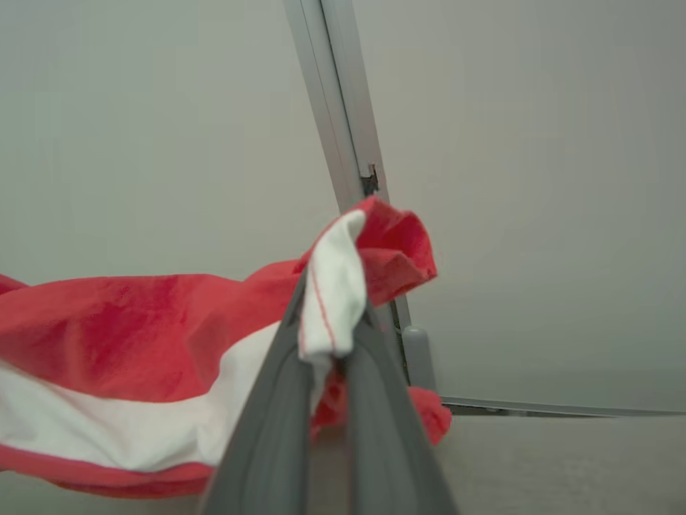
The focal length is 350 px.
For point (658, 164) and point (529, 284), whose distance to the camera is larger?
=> point (529, 284)
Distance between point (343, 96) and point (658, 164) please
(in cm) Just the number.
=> 35.1
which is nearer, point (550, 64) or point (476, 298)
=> point (550, 64)
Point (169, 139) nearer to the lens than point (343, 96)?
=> no
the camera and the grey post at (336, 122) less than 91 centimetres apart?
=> yes
